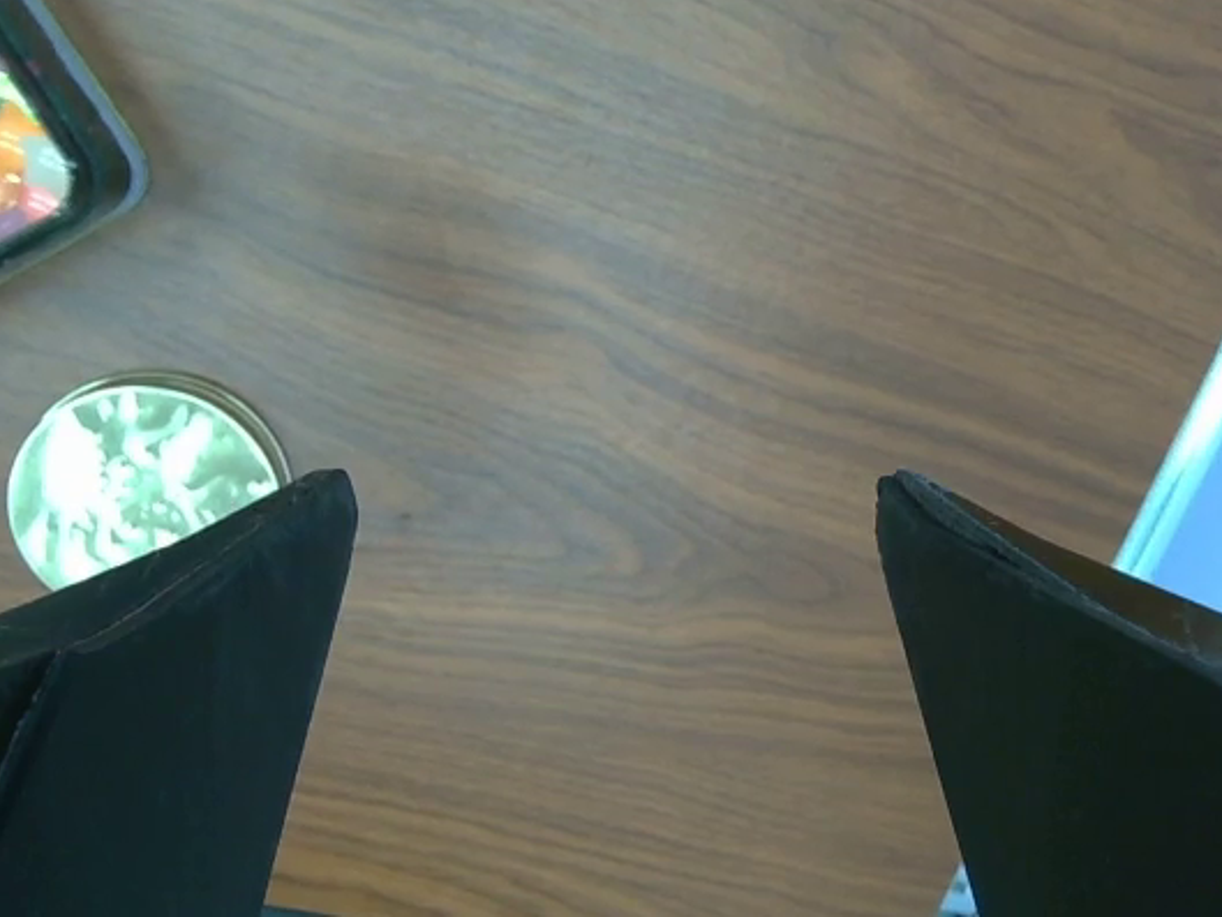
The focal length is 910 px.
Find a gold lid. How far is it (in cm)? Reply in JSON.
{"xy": [142, 474], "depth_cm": 28.6}
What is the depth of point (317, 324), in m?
0.296
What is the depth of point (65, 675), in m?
0.073
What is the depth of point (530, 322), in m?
0.309
